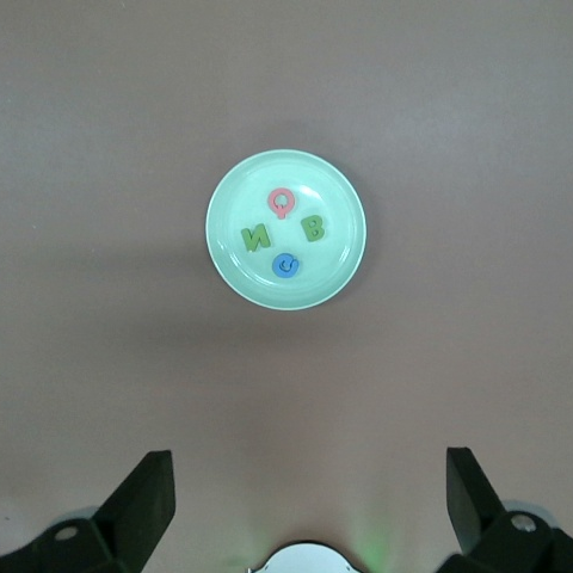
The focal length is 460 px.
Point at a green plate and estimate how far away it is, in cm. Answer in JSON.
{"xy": [285, 227], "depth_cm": 59.0}
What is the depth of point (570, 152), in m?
0.569
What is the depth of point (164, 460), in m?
0.145
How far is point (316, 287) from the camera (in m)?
0.598
